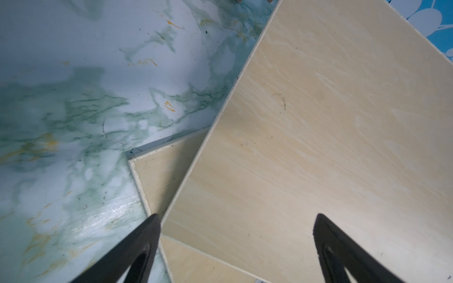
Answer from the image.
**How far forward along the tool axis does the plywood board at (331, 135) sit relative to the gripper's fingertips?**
~10.1 cm

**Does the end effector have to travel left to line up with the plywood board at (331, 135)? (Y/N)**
N

